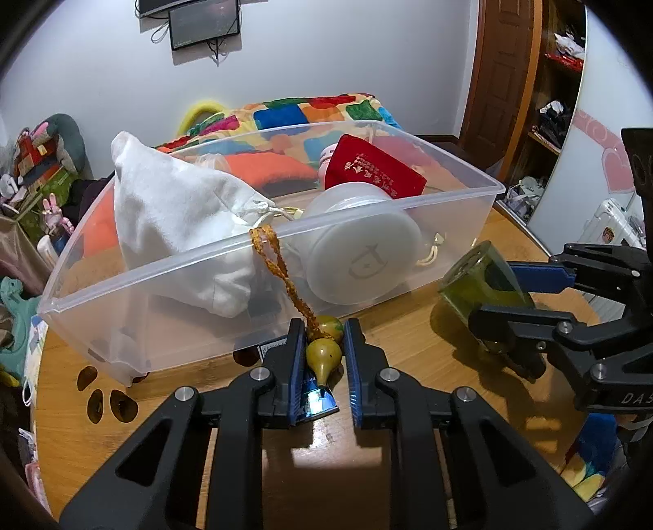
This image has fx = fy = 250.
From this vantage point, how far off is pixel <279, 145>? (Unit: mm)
207 mm from the camera.
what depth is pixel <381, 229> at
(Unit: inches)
Roughly 4.1 in from the viewpoint.
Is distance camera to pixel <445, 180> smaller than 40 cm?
yes
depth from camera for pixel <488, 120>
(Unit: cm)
I'd say 152.2 cm.
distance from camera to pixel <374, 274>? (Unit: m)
Looks like 0.127 m.
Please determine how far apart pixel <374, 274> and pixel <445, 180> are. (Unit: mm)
I'd say 102 mm.
